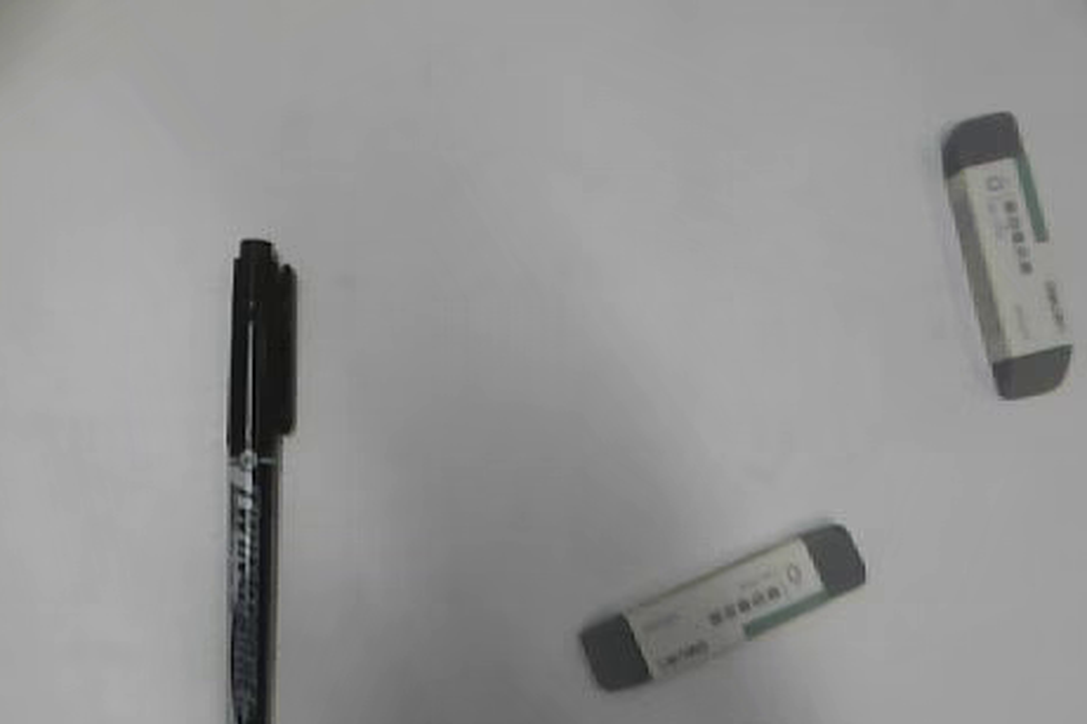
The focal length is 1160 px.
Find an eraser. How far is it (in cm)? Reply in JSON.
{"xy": [720, 604], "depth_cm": 26.4}
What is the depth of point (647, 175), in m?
0.28
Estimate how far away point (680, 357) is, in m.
0.27
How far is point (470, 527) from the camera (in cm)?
27.1
